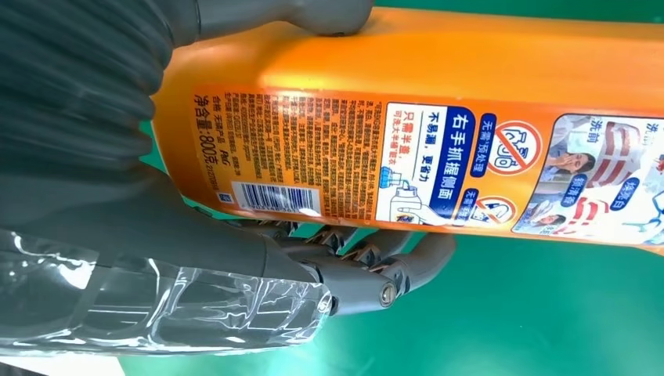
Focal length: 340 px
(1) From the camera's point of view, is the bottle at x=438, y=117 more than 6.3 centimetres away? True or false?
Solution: true
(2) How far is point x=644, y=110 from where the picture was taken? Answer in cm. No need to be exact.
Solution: 9 centimetres
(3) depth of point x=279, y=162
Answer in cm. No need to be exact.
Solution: 11 centimetres
